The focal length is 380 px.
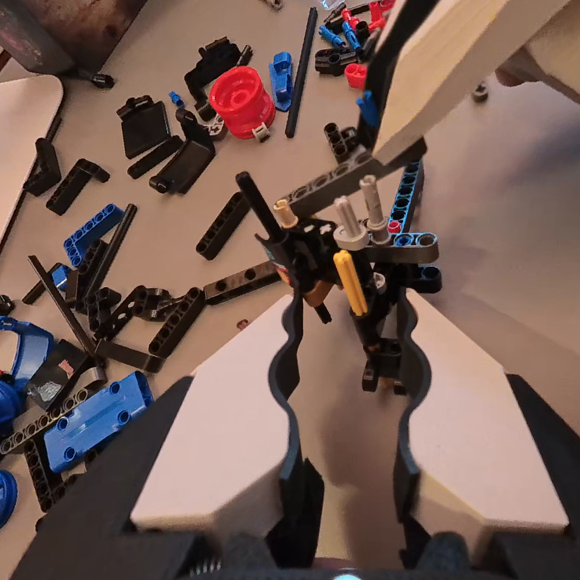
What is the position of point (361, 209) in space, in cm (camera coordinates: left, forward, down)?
(-3.6, 18.7, -3.7)

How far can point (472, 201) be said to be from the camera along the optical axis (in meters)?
0.17

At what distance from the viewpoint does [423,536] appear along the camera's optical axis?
12.2cm

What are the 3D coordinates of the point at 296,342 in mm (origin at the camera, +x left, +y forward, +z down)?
(-3, 127, 18)

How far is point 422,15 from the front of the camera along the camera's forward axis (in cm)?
11.2

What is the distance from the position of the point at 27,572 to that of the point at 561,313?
0.17 m

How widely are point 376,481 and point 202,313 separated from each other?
11.8 centimetres

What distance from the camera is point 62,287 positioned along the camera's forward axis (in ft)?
0.81

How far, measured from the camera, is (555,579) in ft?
0.15

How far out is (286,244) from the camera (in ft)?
0.43

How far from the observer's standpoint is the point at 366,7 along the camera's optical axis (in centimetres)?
24.5

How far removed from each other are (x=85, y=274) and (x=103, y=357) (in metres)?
0.05

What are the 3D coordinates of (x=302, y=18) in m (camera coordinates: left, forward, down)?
(-0.012, 0.266, -0.168)

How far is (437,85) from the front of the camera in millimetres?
99

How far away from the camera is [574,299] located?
0.13 m
